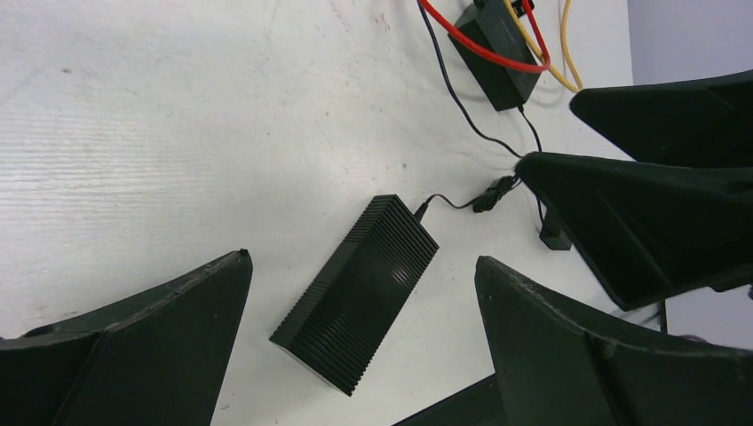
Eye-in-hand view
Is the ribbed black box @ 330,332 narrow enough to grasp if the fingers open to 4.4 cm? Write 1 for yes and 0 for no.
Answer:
0
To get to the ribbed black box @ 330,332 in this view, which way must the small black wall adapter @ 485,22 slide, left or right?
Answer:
left
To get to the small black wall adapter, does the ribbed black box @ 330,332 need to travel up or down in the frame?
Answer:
up
